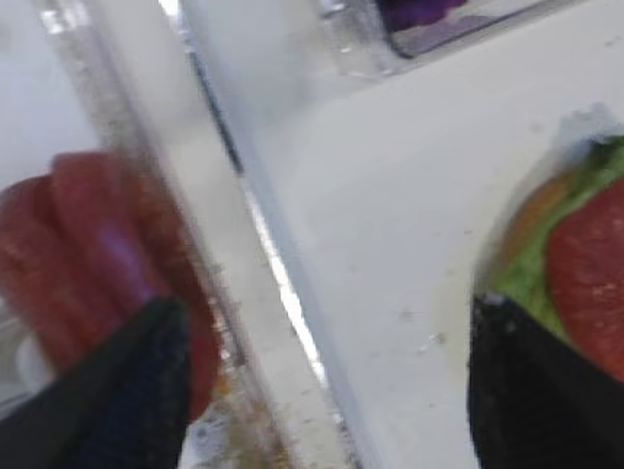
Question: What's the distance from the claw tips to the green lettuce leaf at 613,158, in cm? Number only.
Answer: 15.4

